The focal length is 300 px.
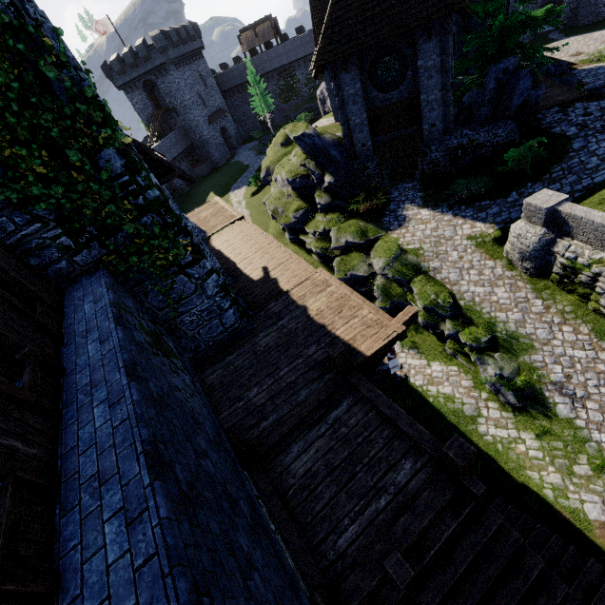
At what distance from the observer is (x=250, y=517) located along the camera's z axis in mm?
4215

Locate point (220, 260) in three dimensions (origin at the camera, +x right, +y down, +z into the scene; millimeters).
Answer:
(-3810, -1967, 14100)

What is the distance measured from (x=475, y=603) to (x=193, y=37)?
204ft

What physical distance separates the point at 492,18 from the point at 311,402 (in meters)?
20.2

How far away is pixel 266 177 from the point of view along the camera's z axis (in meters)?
25.5

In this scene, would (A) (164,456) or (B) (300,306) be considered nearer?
(A) (164,456)

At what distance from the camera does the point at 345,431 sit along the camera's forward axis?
21.5 feet

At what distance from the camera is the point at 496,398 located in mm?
11430

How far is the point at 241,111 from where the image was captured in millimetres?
57036

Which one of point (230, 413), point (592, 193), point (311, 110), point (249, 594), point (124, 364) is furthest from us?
point (311, 110)

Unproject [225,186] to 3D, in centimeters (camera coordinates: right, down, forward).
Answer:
(-1005, -1520, 3992)

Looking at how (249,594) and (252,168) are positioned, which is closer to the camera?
(249,594)

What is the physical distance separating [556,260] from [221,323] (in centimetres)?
1272

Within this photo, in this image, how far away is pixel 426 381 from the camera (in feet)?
41.8

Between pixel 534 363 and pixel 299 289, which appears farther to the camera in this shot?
pixel 534 363

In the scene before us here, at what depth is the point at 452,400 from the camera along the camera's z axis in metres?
11.9

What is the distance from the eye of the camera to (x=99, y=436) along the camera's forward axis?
3.35 meters

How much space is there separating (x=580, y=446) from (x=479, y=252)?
8.37 meters

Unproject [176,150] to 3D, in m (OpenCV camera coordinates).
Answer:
(-18.85, -22.72, 45.44)

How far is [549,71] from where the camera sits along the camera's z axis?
19.7 m

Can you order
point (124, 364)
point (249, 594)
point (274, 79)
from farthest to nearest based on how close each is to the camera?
point (274, 79)
point (124, 364)
point (249, 594)

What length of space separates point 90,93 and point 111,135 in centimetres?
70

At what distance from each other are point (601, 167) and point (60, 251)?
19009 mm
